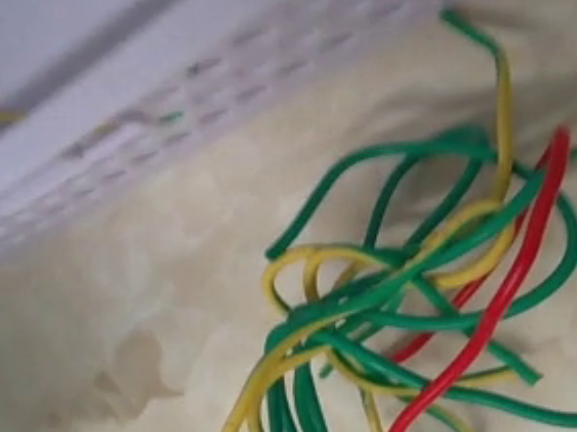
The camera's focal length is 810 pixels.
1. The spot at column 541, row 297 vs the spot at column 240, row 312: is the first one nearer the camera? (Y/N)
Y
2. does the spot at column 561, row 371 sit further than 10cm away from the lens
(Y/N)
Y
3. Farther one, the spot at column 103, row 205 or the spot at column 316, row 152? Answer in a sentence.
The spot at column 103, row 205 is farther.
